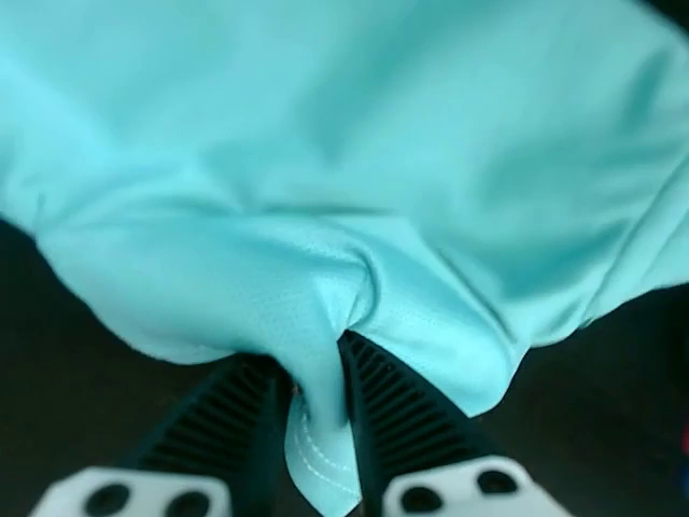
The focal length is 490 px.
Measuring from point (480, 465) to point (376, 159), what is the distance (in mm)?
92

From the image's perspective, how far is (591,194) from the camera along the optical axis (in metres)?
0.157

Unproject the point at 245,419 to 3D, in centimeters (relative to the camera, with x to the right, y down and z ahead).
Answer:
(-1.8, 3.2, 9.4)

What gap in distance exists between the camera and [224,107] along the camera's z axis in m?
0.141

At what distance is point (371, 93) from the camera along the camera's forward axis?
0.469ft

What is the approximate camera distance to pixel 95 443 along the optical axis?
205 millimetres

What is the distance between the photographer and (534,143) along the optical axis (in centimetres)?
15.3

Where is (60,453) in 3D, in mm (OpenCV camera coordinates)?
(-118, 86, 208)

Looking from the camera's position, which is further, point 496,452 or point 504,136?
point 504,136

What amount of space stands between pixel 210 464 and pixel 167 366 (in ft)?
0.372

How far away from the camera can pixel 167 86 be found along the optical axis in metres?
0.138

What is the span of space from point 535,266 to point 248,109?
0.102 m

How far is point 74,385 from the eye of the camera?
0.630 feet

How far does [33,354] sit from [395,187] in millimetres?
150

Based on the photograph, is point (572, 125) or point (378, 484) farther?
point (572, 125)

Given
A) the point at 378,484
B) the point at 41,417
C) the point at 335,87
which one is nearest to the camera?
the point at 378,484

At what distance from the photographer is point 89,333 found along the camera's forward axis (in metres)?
0.182

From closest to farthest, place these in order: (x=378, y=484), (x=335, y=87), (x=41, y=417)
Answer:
(x=378, y=484) < (x=335, y=87) < (x=41, y=417)

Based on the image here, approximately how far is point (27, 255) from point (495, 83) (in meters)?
0.164

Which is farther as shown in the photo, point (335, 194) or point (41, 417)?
point (41, 417)

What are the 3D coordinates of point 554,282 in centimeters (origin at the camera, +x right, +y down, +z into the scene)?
(6.9, 1.0, 15.6)

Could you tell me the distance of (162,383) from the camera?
19.1 centimetres

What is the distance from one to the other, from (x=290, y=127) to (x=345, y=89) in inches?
0.76
